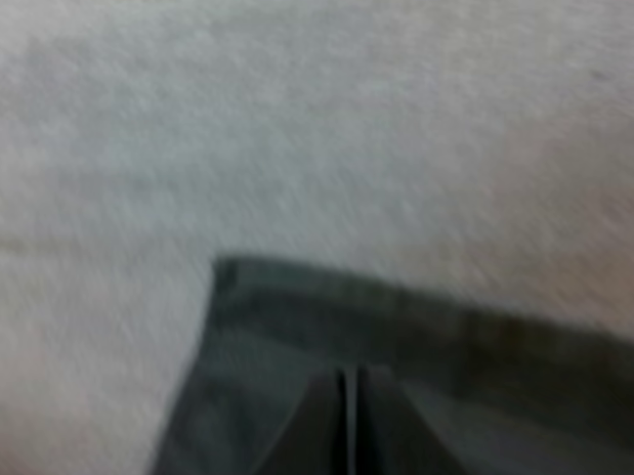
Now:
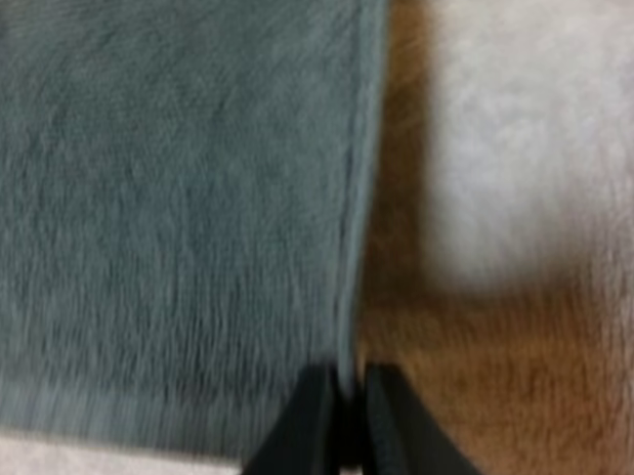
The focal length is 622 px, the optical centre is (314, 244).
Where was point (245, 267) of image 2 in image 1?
out of view
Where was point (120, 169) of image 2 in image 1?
out of view
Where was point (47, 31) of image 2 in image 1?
out of view
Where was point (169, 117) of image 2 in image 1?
out of view
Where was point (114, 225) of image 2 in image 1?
out of view
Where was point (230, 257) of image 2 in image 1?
out of view
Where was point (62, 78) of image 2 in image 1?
out of view
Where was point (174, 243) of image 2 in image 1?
out of view
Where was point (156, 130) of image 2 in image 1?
out of view
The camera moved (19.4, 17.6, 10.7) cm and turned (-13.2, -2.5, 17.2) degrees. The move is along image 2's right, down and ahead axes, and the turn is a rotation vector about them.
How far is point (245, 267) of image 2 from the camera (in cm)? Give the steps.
In image 1: out of view, so can't triangulate
Estimated depth ~ 13.2 cm
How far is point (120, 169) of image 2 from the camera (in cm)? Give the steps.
In image 1: out of view, so can't triangulate
Estimated depth ~ 14.6 cm
